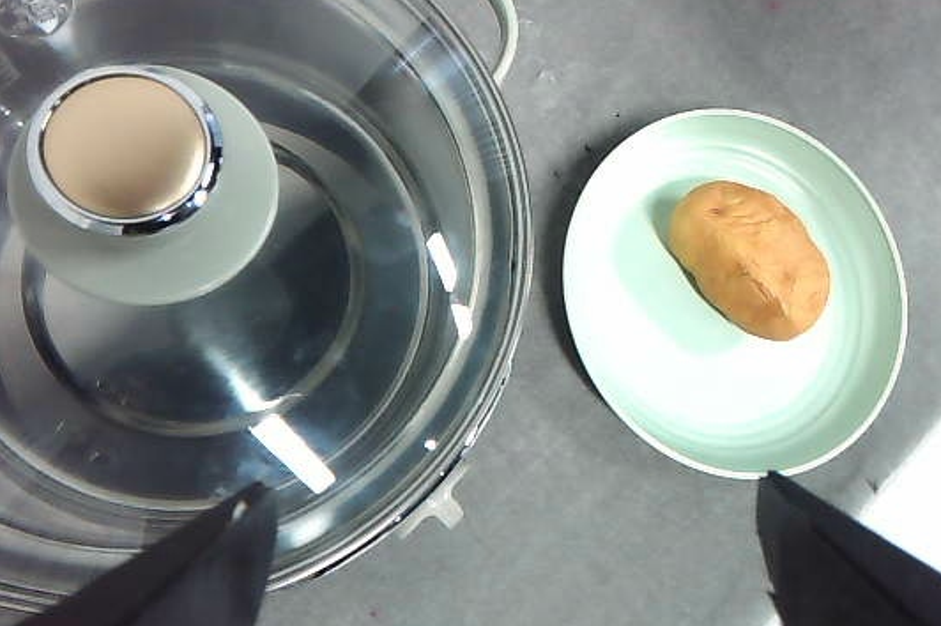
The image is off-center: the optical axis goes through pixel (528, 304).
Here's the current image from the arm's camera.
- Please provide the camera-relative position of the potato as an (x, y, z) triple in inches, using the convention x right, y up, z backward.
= (4.6, 1.0, -16.5)
